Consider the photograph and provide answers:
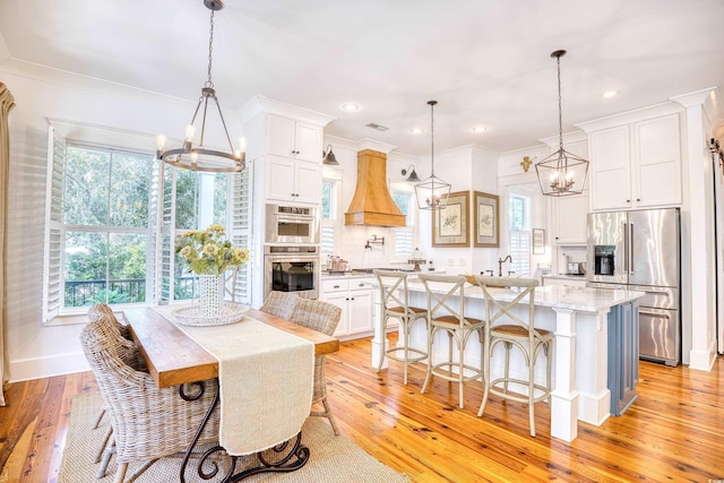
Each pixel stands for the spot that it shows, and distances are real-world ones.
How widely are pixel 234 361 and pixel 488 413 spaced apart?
6.67 feet

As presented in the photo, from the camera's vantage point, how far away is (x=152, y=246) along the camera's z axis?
4.06 m

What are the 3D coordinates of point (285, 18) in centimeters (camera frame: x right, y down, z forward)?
(-55, -160, 264)

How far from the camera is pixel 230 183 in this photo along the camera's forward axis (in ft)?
14.9

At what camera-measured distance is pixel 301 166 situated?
176 inches

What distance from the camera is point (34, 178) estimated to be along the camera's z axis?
11.3ft

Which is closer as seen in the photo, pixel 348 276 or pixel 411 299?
pixel 411 299

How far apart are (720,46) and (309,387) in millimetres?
4087

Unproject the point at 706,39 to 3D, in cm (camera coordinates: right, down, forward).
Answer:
(269, -158, 288)

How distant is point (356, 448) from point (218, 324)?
1161mm

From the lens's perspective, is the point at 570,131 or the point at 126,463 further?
the point at 570,131

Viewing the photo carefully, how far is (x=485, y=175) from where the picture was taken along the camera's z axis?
611cm

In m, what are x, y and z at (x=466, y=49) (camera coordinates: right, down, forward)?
(0.86, -1.58, 3.02)

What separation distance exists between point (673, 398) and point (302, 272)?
3.72 m

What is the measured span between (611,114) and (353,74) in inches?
127

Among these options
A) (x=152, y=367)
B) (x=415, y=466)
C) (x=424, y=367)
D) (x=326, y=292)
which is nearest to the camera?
(x=152, y=367)

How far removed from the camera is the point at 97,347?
1.58 meters

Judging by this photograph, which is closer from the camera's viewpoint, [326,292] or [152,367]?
[152,367]

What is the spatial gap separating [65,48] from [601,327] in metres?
4.74

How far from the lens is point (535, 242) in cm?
749

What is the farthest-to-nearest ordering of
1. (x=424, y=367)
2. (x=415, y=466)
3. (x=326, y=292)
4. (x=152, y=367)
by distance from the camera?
(x=326, y=292) → (x=424, y=367) → (x=415, y=466) → (x=152, y=367)

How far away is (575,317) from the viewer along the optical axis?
8.48 feet

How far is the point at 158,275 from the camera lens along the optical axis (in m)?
3.99
